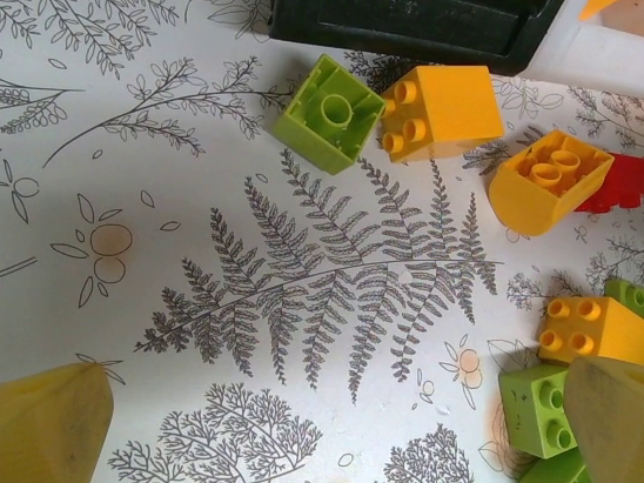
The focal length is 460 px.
<question>If the camera image were flipped horizontally, on which side of the green square brick seen at column 330, row 112 would the orange-yellow square brick seen at column 442, row 109 appear, left or right?</question>
<answer>left</answer>
<question>To come at the tipped orange-yellow brick seen at column 548, row 180 from its side facing the gripper, should you approach it from its right or left, in the camera's view?</question>
<answer>left</answer>
<question>If you're looking at the green square brick seen at column 330, row 112 in the image and want to look at the red brick seen at column 618, row 182 next, which way do you shift your gaze, left or right?</question>
<answer>right</answer>
<question>A gripper sweeps horizontally across the image from the left edge to the right edge. Which does it pass first, the red brick seen at column 618, row 182 or the orange-yellow square brick seen at column 442, row 109?</question>
<answer>the orange-yellow square brick</answer>
